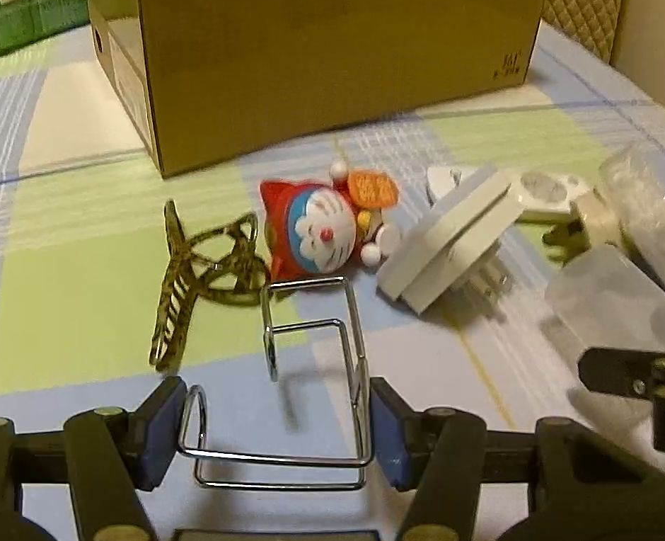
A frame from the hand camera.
### How much more distant than point column 91, row 538 is point column 304, row 269? A rough figure will do.
About 187 mm

### Point column 178, row 204 and point column 13, row 92: which is further from the camera?
Point column 13, row 92

### For this image, determine the depth of point column 639, row 73. A rough figure will do.
About 926 mm

### Estimate how far from the lens point column 267, row 162 is. A rough figure will do.
About 332 mm

### Is point column 181, row 303 nearer than 580 mm to the camera or not? True or false?
True

